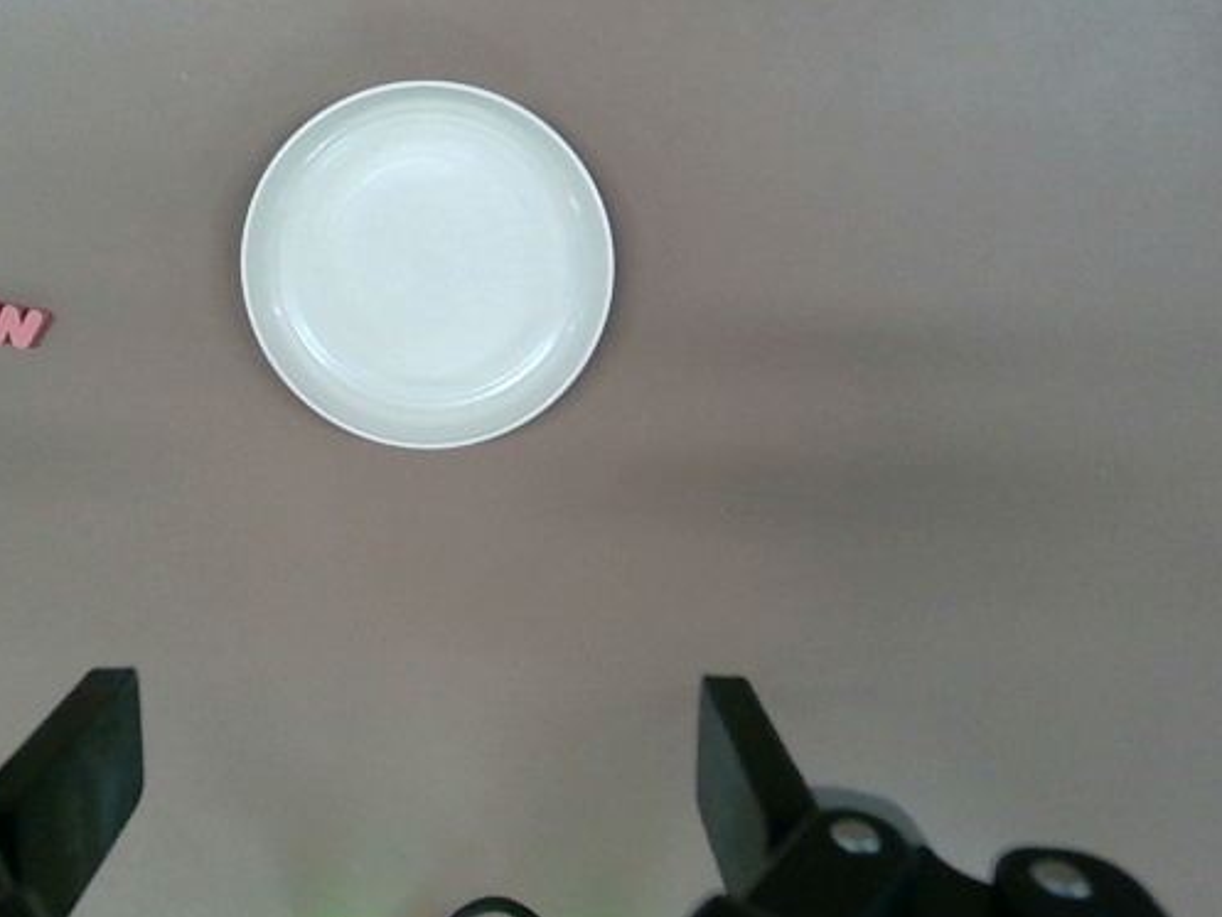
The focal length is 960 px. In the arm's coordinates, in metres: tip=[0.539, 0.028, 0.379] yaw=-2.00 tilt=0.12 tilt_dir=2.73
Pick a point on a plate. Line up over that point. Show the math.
Plate: at (426, 259)
Going straight down, the gripper lands at: (461, 302)
Offset right in the picture ≈ -0.018 m
Offset up in the picture ≈ 0.025 m
Picture right, in the arm's axes = (cos(yaw), sin(yaw)) = (cos(-2.00), sin(-2.00)) = (-0.416, -0.909)
Picture up, in the arm's axes = (-sin(yaw), cos(yaw)) = (0.909, -0.416)
Move = offset right × picture right + offset up × picture up = -0.018 × (-0.416, -0.909) + 0.025 × (0.909, -0.416) = (0.030, 0.006) m
Goal = tip + move = (0.539, 0.028) + (0.030, 0.006) = (0.569, 0.034) m
Length of the move = √(0.030² + 0.006²) = 0.031 m
Already lined up (within 0.02 m)? 0.031 ≥ 0.02, so no
